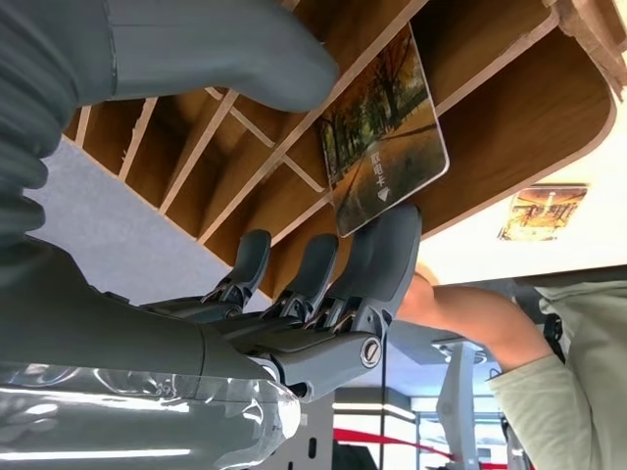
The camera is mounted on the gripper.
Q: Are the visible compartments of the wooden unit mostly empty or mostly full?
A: Mostly empty
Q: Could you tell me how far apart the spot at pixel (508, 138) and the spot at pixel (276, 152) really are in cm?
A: 8.2 cm
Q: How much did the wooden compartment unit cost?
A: The photo can't show what the wooden unit cost.
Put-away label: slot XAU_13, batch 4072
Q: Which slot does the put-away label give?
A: XAU_13
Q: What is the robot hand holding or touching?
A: A card with an autumn tree scene
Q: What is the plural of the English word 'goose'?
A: Geese
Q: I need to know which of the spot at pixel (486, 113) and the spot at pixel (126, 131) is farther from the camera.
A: the spot at pixel (126, 131)
